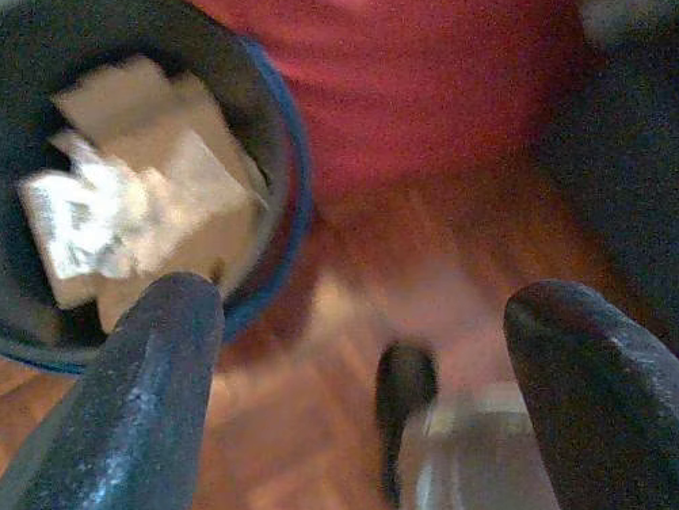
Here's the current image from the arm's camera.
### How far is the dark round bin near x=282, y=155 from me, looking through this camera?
It's 46.7cm away.

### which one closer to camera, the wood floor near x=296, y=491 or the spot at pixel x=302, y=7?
I'd say the spot at pixel x=302, y=7.

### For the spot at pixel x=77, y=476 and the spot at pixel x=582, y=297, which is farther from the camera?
The spot at pixel x=582, y=297 lies farther out.

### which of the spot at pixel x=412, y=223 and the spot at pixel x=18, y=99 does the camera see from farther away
My answer is the spot at pixel x=412, y=223.

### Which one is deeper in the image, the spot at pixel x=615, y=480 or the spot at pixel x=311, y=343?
The spot at pixel x=311, y=343 is further away.

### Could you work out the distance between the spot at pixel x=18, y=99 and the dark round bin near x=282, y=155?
Around 24.5cm, point to point.

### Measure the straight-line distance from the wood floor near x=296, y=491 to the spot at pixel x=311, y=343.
Close to 16.9cm.

